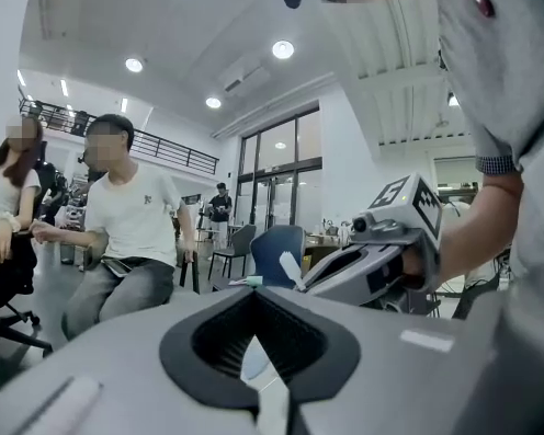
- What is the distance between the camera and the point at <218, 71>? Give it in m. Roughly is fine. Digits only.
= 3.8
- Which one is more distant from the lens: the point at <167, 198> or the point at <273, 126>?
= point at <273, 126>
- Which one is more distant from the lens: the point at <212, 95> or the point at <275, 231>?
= point at <212, 95>
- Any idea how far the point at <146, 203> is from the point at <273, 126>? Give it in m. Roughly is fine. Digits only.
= 5.7
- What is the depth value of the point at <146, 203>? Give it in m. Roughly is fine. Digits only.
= 0.6
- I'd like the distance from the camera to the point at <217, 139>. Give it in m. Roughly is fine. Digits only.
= 6.4
